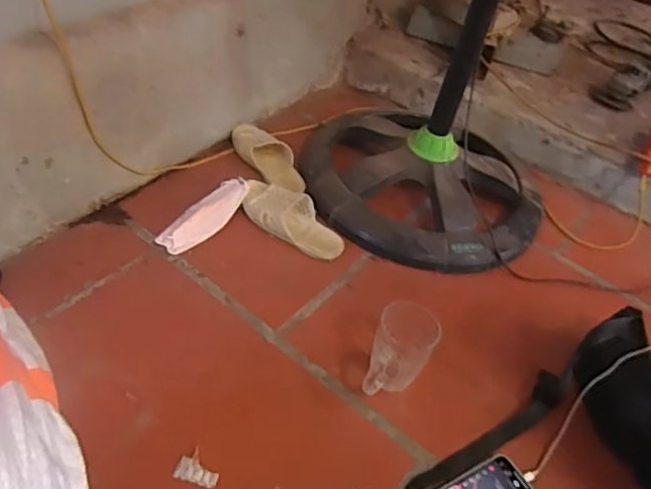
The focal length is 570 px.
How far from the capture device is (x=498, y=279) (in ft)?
3.250

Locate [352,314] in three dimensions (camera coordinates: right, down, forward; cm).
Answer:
(4.0, 10.7, 89.3)

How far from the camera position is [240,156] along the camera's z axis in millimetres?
1090

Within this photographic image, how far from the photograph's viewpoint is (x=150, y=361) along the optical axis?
751 mm

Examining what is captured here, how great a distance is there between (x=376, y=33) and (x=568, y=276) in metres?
0.736

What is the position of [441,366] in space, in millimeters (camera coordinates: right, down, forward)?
(166, 174, 847)

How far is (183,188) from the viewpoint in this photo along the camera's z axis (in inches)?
39.98

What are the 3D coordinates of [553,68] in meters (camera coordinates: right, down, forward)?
(0.542, -0.423, 1.385)

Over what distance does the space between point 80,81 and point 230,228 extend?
1.074 feet

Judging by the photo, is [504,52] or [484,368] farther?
[504,52]

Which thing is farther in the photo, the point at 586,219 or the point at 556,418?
the point at 586,219

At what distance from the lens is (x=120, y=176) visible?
0.943m

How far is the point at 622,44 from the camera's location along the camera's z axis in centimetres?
168.2

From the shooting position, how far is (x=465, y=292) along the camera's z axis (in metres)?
0.958

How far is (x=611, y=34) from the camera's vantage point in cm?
172.9

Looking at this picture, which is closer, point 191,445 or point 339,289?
point 191,445

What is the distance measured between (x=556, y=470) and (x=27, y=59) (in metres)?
0.866

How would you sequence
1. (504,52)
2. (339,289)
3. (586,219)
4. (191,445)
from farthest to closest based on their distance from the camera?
(504,52)
(586,219)
(339,289)
(191,445)

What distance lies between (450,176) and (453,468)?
535 mm

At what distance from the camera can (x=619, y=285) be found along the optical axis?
1.026 metres

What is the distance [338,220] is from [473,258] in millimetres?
239

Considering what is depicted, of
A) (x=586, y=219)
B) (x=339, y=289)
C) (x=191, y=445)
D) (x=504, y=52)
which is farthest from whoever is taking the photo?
(x=504, y=52)

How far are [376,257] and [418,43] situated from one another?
0.675 m
